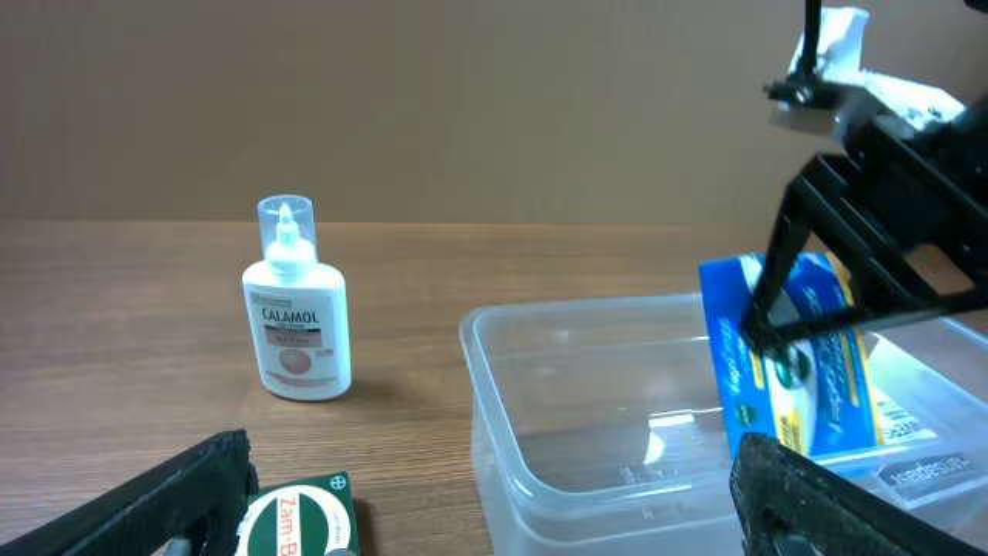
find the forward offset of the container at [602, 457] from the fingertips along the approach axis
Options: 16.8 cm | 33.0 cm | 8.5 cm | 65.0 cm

16.8 cm

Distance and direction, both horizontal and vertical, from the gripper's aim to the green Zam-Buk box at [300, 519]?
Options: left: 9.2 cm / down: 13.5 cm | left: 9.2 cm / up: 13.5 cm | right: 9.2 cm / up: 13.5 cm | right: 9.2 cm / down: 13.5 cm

left: 9.2 cm / down: 13.5 cm

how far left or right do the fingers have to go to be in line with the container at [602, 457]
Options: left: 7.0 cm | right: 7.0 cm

right: 7.0 cm

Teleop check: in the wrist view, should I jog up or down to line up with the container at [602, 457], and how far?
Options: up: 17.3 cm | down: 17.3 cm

down: 17.3 cm

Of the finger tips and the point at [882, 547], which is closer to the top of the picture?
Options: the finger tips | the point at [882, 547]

the finger tips

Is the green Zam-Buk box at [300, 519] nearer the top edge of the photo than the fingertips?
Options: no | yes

no

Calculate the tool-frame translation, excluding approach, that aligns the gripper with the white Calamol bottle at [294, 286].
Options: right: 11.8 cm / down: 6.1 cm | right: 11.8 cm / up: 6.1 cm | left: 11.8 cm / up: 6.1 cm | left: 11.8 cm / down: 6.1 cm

left: 11.8 cm / down: 6.1 cm

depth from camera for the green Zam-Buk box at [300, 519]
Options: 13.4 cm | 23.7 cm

23.7 cm

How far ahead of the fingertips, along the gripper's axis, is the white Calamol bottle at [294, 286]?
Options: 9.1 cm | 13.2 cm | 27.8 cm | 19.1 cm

19.1 cm

